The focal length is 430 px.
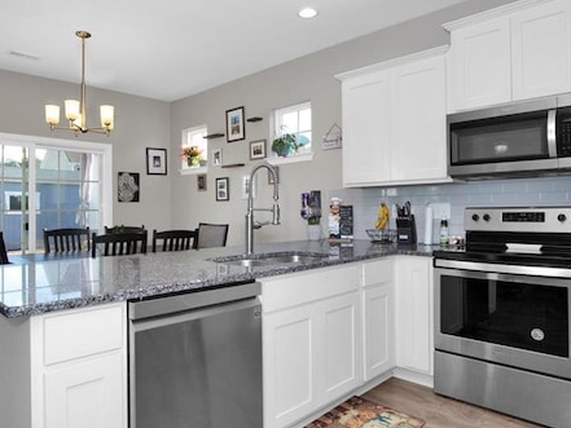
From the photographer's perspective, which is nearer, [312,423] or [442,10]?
[312,423]

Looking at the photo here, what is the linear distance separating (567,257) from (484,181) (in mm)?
935

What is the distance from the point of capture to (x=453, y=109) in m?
2.83

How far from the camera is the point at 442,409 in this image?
2490 millimetres

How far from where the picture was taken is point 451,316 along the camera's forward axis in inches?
102

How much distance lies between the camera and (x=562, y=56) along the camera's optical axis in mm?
2433

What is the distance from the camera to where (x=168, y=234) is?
349 cm

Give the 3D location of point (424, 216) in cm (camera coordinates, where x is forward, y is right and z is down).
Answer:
(332, 105, 2)

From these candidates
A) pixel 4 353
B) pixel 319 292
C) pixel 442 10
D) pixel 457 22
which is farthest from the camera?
pixel 442 10

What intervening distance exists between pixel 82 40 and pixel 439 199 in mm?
3306

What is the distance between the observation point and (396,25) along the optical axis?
3.60 metres

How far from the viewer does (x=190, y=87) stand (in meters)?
5.27

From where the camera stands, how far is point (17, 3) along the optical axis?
3.09m

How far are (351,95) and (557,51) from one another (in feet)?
4.54

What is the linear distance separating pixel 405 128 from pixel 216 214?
2.80 meters

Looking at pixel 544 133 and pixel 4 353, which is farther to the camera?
pixel 544 133

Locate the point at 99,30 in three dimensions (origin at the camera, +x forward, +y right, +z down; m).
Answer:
(3.58, -1.55, -1.53)

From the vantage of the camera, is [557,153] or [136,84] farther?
[136,84]

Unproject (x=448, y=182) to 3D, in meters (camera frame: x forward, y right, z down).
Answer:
(3.11, 1.16, -0.22)

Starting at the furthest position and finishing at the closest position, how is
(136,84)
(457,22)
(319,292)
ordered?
(136,84), (457,22), (319,292)

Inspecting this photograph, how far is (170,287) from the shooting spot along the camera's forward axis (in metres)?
1.56

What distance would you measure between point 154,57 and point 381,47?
7.14ft

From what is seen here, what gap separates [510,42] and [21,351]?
2.88 meters
